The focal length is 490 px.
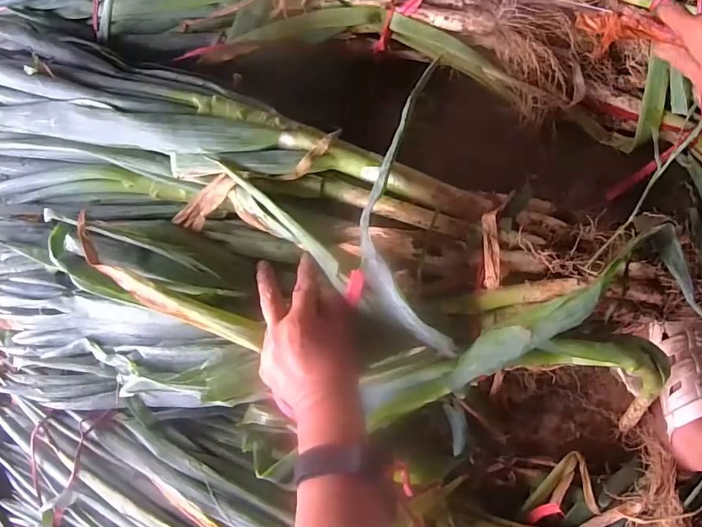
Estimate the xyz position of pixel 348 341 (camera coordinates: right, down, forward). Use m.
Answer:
(-0.002, 0.064, 0.395)

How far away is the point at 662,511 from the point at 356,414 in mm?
409

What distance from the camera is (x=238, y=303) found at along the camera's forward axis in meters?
0.448

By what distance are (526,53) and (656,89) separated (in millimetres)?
172

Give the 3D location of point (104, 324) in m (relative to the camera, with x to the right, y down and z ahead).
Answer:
(-0.267, 0.071, 0.480)

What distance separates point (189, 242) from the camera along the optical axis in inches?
17.30

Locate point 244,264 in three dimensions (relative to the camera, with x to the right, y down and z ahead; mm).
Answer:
(-99, 2, 447)

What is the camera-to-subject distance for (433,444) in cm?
52.2

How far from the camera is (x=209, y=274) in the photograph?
431 mm

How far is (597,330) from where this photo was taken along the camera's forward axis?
1.382ft

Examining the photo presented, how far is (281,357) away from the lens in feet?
1.262

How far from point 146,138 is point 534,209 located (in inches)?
14.85

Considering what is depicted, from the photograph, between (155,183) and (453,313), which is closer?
(453,313)

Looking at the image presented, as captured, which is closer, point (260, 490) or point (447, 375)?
point (447, 375)

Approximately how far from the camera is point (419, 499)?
1.602 ft

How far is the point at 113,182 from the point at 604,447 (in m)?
0.641

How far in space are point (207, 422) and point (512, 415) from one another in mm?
353

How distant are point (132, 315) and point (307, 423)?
0.217 meters

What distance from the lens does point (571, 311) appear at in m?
0.356

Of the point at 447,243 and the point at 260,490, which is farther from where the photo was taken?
the point at 260,490

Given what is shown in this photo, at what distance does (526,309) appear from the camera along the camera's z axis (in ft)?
1.296
